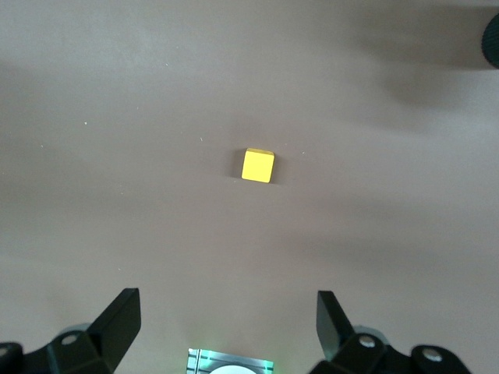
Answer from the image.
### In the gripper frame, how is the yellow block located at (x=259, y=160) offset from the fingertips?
right by 2.8 centimetres, up by 6.6 centimetres and forward by 36.9 centimetres

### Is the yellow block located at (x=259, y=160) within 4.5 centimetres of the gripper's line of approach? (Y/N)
N

